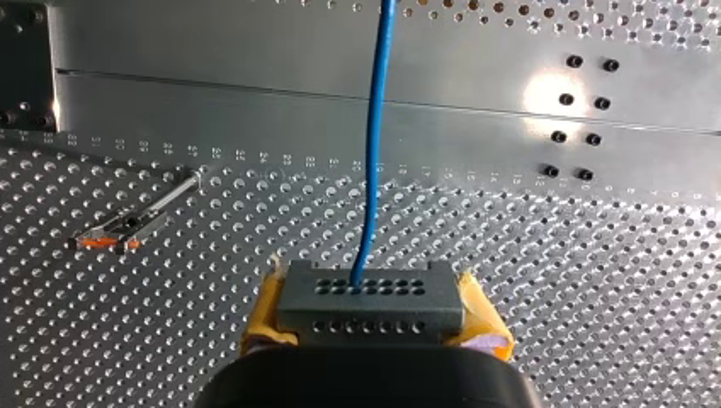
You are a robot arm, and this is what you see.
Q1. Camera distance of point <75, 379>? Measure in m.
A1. Around 0.501 m.

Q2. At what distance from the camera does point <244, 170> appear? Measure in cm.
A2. Around 44.0 cm.

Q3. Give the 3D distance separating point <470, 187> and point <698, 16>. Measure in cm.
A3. Around 22.2 cm.

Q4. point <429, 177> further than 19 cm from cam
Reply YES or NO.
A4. YES.

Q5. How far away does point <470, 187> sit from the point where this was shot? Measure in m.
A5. Around 0.447 m.

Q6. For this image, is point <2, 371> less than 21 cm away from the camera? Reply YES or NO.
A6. NO.

